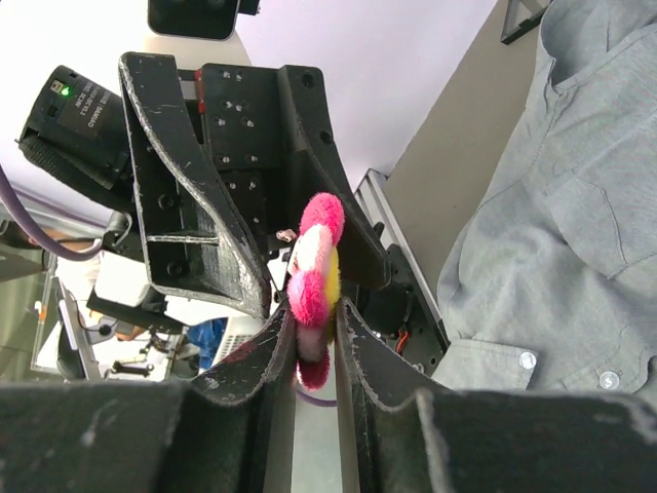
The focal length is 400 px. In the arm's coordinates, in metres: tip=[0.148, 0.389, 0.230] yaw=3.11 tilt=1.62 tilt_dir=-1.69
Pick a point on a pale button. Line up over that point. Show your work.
Pale button: pixel (528, 359)
Spot straight below the gripper: (318, 304)
Offset right in the image: about -0.051 m, after correcting for the viewing angle (in raw pixels, the point is right of the landing spot)
Offset up in the image: about 0.058 m, after correcting for the viewing angle (in raw pixels, the point is below the landing spot)
Image right, in the arm's axes = (cos(yaw), sin(yaw)) = (cos(3.11), sin(3.11)) = (-1.000, 0.032)
Image up, in the arm's axes = (-sin(yaw), cos(yaw)) = (-0.032, -1.000)
Move = offset right * image right + offset up * image up = -0.051 * (-1.000, 0.032) + 0.058 * (-0.032, -1.000) = (0.049, -0.060) m
Target = tip + move = (0.148, 0.389) + (0.049, -0.060) = (0.197, 0.329) m
Length of the move = sqrt(0.049^2 + (-0.060)^2) = 0.077 m
Already lined up (within 0.02 m)? 0.077 >= 0.02, so no
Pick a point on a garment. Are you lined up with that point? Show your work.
Garment: pixel (548, 281)
Spot straight below the gripper: (318, 304)
Offset right in the image: about -0.011 m, after correcting for the viewing angle (in raw pixels, the point is right of the landing spot)
Offset up in the image: about 0.102 m
Image right, in the arm's axes = (cos(yaw), sin(yaw)) = (cos(3.11), sin(3.11)) = (-1.000, 0.032)
Image up, in the arm's axes = (-sin(yaw), cos(yaw)) = (-0.032, -1.000)
Move = offset right * image right + offset up * image up = -0.011 * (-1.000, 0.032) + 0.102 * (-0.032, -1.000) = (0.008, -0.102) m
Target = tip + move = (0.148, 0.389) + (0.008, -0.102) = (0.156, 0.287) m
Length of the move = sqrt(0.008^2 + (-0.102)^2) = 0.102 m
Lined up (within 0.02 m)? 0.102 >= 0.02, so no
